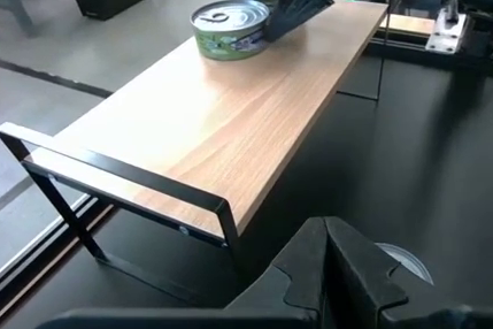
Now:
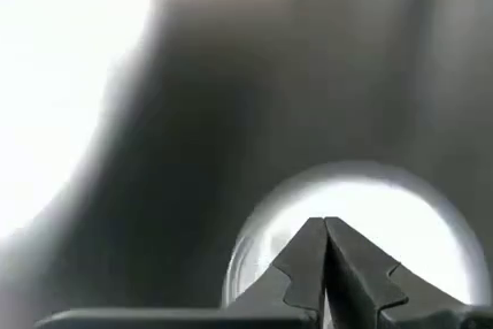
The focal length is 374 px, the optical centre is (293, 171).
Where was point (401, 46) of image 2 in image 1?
[450, 208]
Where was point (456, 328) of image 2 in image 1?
on the gripper
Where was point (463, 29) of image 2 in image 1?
[479, 206]
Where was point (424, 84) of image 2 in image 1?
[461, 227]
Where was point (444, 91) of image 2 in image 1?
[470, 232]
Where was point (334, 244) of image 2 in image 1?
on the gripper
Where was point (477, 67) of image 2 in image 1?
[486, 224]
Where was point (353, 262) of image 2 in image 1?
on the gripper
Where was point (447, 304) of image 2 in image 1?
on the gripper
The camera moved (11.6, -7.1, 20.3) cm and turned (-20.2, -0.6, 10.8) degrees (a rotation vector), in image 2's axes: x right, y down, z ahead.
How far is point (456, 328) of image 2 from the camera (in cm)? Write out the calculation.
Match in image 1: it moves with the camera, so can't triangulate
Depth ≈ 3.8 cm
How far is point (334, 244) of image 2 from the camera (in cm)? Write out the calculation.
Match in image 1: it moves with the camera, so can't triangulate
Depth ≈ 8.6 cm
